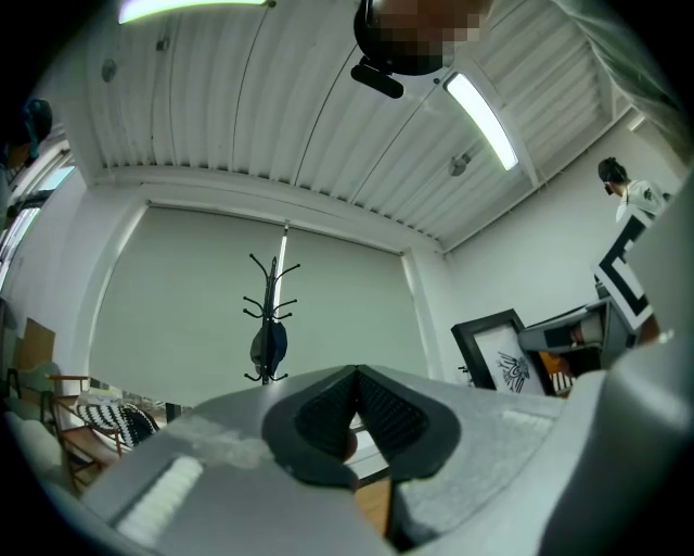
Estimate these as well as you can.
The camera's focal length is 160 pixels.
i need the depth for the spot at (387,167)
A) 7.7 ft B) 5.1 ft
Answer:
B)
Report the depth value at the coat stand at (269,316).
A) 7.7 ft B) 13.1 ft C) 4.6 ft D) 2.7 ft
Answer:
D)
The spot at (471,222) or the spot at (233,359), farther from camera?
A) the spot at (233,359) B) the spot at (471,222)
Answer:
B)
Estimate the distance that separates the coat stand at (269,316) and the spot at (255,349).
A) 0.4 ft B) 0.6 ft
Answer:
B)
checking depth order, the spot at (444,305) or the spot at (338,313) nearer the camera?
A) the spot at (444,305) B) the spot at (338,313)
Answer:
B)
